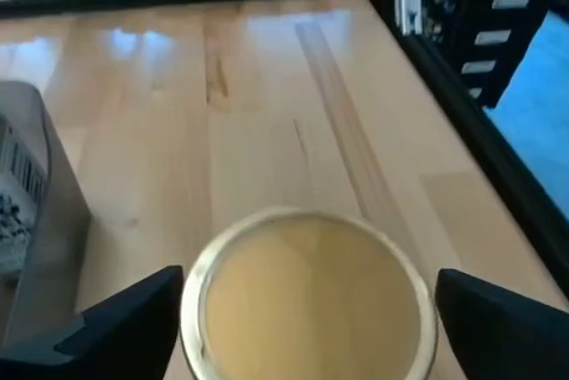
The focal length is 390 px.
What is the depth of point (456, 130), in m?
0.297
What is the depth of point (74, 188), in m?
0.221
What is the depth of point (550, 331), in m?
0.067
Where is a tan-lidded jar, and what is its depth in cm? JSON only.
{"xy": [307, 316], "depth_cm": 8.9}
